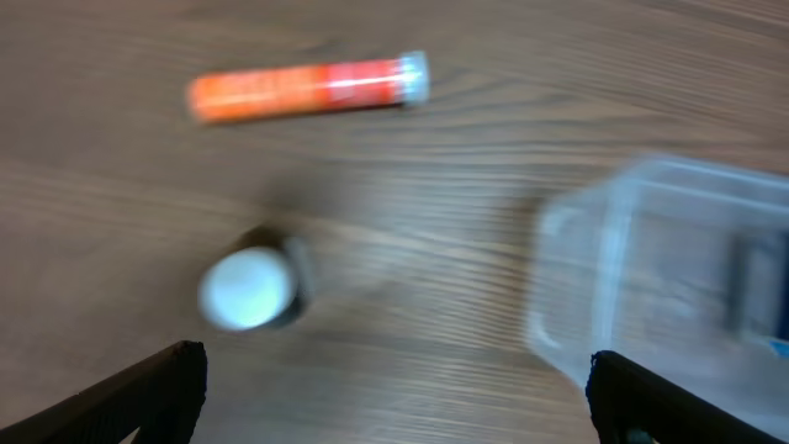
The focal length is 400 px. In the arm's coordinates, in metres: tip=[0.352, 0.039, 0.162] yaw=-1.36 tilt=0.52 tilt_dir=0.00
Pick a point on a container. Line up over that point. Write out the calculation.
Container: at (629, 296)
Where the gripper would land: (362, 288)
Offset right in the picture ≈ 0.195 m
Offset up in the picture ≈ -0.006 m
Picture right, in the arm's axes = (cos(yaw), sin(yaw)) = (cos(-1.36), sin(-1.36)) = (0.209, -0.978)
Picture up, in the arm's axes = (-sin(yaw), cos(yaw)) = (0.978, 0.209)
Move = offset right * picture right + offset up * picture up = 0.195 * (0.209, -0.978) + (-0.006) * (0.978, 0.209) = (0.035, -0.192) m
Goal = tip + move = (0.352, 0.039) + (0.035, -0.192) = (0.387, -0.153) m
Length of the move = sqrt(0.035^2 + (-0.192)^2) = 0.195 m
Lined up already (within 0.02 m)? 0.195 >= 0.02, so no
